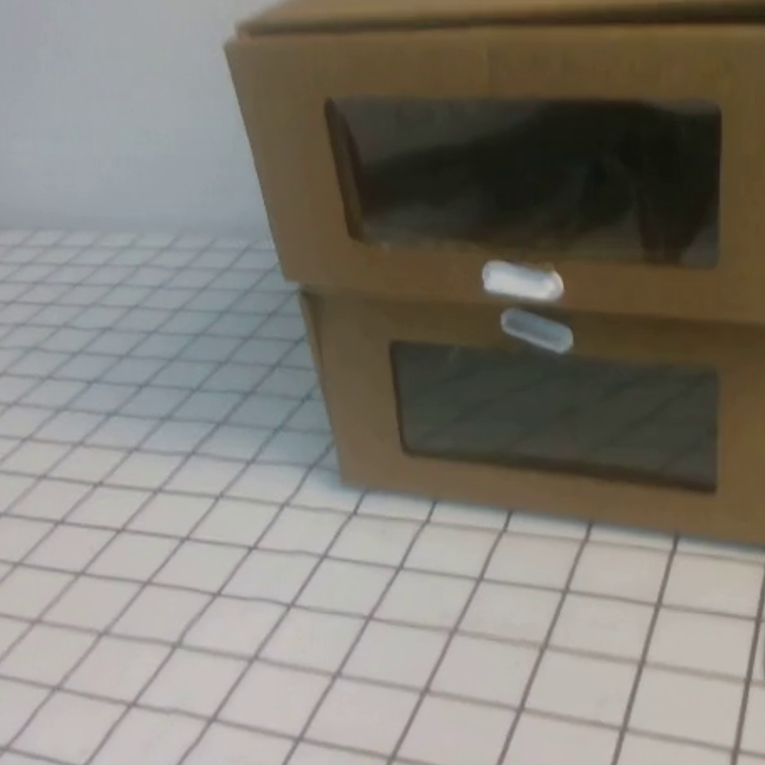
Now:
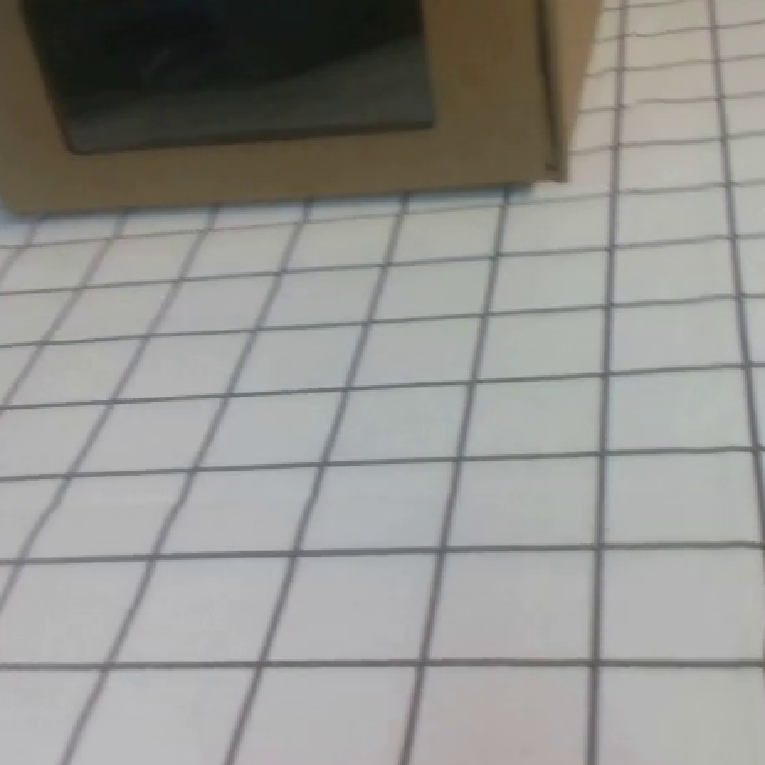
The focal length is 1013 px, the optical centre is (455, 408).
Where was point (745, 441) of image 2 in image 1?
out of view
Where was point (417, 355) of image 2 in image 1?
[685, 709]
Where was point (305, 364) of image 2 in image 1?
[586, 693]
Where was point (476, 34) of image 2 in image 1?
out of view
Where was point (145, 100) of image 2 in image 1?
[476, 423]
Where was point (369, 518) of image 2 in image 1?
out of view
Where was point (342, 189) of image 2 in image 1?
[621, 516]
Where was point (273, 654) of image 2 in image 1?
out of view
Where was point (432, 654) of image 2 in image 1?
out of view
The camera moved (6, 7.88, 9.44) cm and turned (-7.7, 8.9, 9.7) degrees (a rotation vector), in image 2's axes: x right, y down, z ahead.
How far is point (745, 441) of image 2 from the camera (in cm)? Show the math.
Match in image 1: out of view, so can't triangulate
Depth by eye ~ 32.7 cm
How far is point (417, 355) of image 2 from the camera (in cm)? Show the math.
Match in image 1: (685, 709)
Lens distortion: small
With the camera's turn undone = (685, 709) rotated by (7.7, -8.9, -9.7) degrees = (554, 533)
Disparity in y = 533 - 355 = 178 px
Pixels from centre = 533 - 408 = 125 px
Depth = (focal length * move down - pixels from centre * move ahead) / disparity = (1013 * 7.88 - 125 * 9.44) / 178 = (7982.44 - 1180) / 178 = 6802.44 / 178 = 38.2 cm
